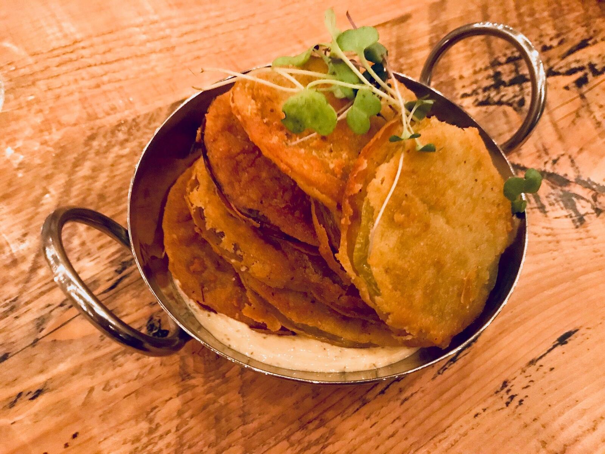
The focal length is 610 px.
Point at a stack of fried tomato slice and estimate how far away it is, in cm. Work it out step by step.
Pixel: (328, 227)
Endpoints: (168, 198), (500, 252)
Size in the image = sqrt((500 - 168)^2 + (252 - 198)^2) = 336 px
True size ≈ 12.3 cm
Distance = focal length * true size / size in the image = 610 * 12.3 / 336 = 22.3 cm
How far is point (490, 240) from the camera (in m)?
0.233
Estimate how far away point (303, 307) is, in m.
0.234
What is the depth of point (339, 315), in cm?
23.6
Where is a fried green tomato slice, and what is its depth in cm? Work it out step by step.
Pixel: (426, 230)
Endpoints: (422, 344), (428, 119)
Size in the image = sqrt((428 - 422)^2 + (344 - 119)^2) = 225 px
True size ≈ 7.9 cm
Distance = focal length * true size / size in the image = 610 * 7.9 / 225 = 21.4 cm
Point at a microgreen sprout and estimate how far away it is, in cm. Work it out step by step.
Pixel: (340, 81)
Endpoints: (202, 70), (431, 103)
Size in the image = sqrt((431 - 202)^2 + (103 - 70)^2) = 231 px
True size ≈ 8.4 cm
Distance = focal length * true size / size in the image = 610 * 8.4 / 231 = 22.2 cm
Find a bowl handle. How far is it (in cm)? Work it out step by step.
Pixel: (85, 293)
Endpoints: (49, 215), (151, 355)
Size in the image = sqrt((151 - 49)^2 + (355 - 215)^2) = 173 px
True size ≈ 6.1 cm
Distance = focal length * true size / size in the image = 610 * 6.1 / 173 = 21.5 cm
